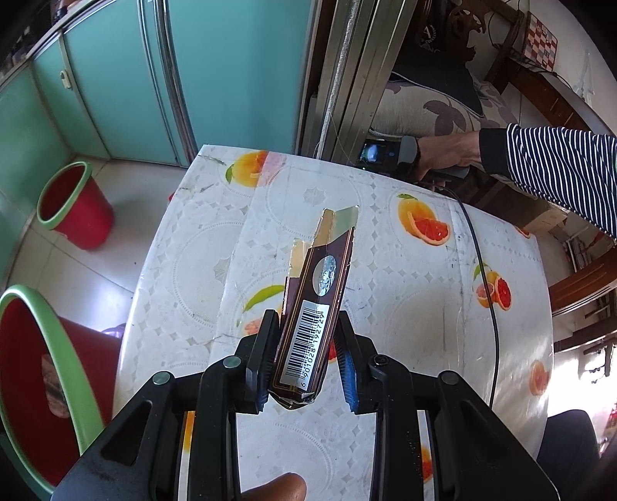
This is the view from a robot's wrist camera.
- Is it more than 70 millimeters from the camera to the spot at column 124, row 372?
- yes
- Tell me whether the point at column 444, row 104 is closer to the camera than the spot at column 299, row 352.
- no
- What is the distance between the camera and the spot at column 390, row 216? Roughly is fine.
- Around 225 millimeters.
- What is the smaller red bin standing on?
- The tiled floor
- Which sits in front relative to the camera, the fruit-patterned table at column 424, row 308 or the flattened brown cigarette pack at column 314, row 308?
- The flattened brown cigarette pack is nearer the lens.
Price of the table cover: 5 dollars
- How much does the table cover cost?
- 5 dollars
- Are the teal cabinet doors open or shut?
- Shut
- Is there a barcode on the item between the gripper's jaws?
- Yes, there is a barcode on a white patch of it.
